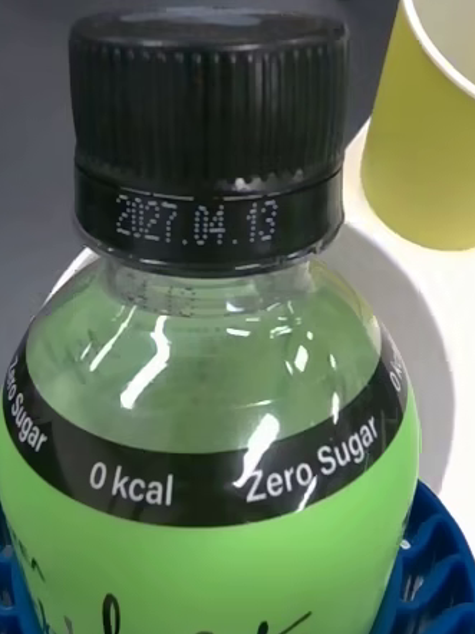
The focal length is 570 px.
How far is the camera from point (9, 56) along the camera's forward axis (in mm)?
1498

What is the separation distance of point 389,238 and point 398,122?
0.15 m

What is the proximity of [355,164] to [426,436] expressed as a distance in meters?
0.35

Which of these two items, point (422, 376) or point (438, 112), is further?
point (438, 112)

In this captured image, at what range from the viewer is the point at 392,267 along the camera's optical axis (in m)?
0.29

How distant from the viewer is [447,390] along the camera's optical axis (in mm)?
273

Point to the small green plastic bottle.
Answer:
(205, 442)

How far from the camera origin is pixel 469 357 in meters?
0.51

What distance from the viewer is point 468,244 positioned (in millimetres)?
523

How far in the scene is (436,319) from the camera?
0.28 m

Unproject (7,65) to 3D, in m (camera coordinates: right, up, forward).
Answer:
(-0.642, 0.705, 1.490)

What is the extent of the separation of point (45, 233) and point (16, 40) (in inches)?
24.37

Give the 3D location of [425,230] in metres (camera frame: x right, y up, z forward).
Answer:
(0.166, 0.078, 0.503)

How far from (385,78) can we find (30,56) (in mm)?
1403

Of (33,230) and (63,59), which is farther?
(63,59)

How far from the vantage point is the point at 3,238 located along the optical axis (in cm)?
135.4

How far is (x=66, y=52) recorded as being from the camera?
1503 millimetres

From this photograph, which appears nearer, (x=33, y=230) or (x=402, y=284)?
(x=402, y=284)
